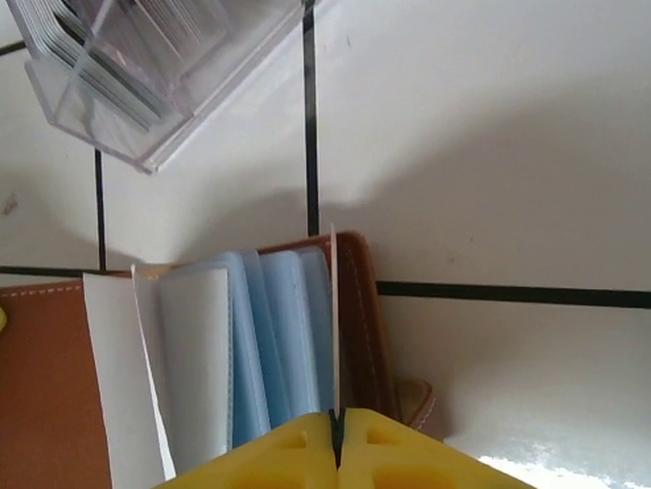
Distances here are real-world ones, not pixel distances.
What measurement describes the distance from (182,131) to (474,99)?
9.9cm

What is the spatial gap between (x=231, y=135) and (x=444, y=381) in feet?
0.332

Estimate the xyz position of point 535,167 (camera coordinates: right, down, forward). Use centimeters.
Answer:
(5.0, -1.9, 12.5)

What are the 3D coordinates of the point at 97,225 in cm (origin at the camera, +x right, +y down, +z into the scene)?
(-9.2, -0.8, 20.9)

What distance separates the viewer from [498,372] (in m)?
0.132

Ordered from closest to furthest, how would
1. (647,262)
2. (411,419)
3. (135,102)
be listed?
(647,262) → (411,419) → (135,102)

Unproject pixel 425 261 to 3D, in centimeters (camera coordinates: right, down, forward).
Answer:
(2.7, 0.4, 14.0)

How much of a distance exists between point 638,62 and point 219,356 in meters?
0.117

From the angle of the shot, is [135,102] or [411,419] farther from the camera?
[135,102]

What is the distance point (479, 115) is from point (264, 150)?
67 mm

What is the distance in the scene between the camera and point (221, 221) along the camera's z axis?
0.176 metres

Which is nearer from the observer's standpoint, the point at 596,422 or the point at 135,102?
the point at 596,422

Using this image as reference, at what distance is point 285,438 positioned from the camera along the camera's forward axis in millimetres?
79

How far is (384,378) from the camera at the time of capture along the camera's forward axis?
13.2 cm

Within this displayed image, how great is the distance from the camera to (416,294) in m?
0.142

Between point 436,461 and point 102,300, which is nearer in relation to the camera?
point 436,461

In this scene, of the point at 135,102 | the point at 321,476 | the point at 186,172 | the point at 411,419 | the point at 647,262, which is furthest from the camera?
the point at 186,172

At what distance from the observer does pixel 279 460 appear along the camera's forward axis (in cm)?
7.2

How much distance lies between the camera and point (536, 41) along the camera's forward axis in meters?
0.124

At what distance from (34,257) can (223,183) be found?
115 mm

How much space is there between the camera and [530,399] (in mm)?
128

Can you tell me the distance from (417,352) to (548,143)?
0.207ft

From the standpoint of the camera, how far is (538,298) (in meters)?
0.126
